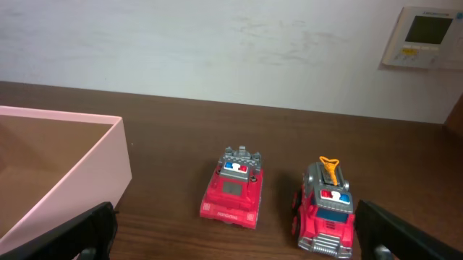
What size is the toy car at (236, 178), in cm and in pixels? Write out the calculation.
True span ~ 10.4 cm
Edges: (226, 222), (244, 146)
Apparent span = sqrt((244 - 226)**2 + (222 - 146)**2) = 78 px
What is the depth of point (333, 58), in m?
0.56
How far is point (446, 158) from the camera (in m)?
0.47
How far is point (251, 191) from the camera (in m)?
0.28
